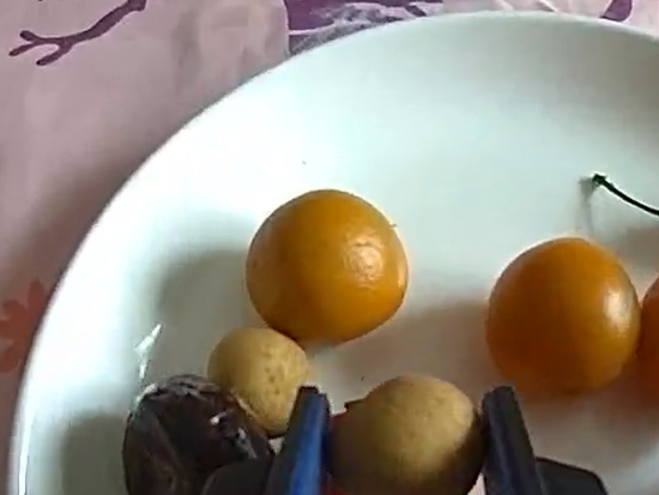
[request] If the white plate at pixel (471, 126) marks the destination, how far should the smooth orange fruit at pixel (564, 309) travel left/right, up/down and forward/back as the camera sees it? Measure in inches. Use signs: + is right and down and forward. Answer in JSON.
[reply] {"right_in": -0.6, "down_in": -1.8, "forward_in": 2.1}
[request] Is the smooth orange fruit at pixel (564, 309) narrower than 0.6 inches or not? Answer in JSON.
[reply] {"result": false}
